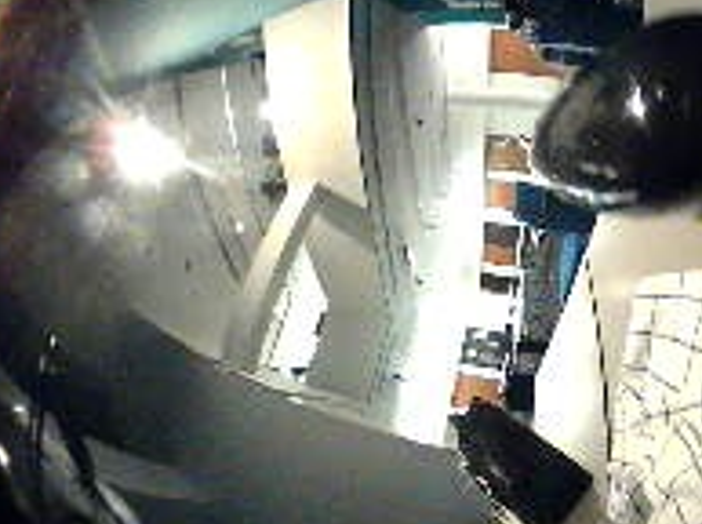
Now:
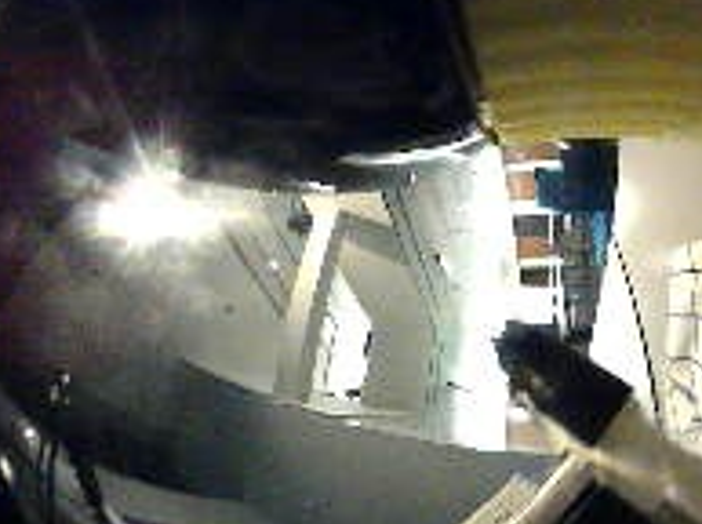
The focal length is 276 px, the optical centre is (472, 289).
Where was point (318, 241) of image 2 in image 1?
[289, 212]
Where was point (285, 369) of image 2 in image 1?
[235, 337]
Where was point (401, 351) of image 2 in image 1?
[353, 336]
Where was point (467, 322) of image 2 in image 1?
[424, 318]
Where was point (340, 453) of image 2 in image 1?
[282, 429]
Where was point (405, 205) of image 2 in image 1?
[383, 192]
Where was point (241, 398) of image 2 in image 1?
[188, 361]
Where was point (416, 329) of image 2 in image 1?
[371, 317]
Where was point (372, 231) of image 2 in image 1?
[345, 210]
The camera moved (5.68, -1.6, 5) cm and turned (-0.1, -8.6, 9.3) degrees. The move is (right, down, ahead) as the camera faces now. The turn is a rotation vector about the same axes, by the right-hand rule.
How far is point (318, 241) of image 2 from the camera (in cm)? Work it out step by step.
Match in image 1: (289, 212)
Lens distortion: too large to triangulate
Depth by eye ≈ 366.3 cm
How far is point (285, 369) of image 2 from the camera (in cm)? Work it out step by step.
Match in image 1: (235, 337)
Lens distortion: too large to triangulate
Depth by eye ≈ 295.8 cm
